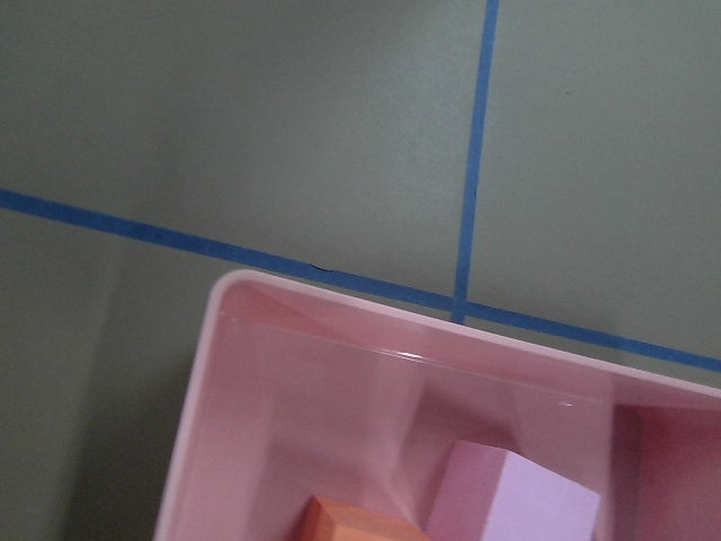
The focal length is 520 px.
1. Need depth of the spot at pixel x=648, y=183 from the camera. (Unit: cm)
42.4 centimetres
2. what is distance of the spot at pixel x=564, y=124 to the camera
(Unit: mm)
409 millimetres
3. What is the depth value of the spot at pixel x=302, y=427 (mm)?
313 millimetres
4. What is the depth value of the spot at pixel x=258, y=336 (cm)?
31.4 centimetres
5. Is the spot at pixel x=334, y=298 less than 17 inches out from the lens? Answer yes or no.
yes
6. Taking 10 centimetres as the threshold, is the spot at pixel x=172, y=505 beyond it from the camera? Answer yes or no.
yes
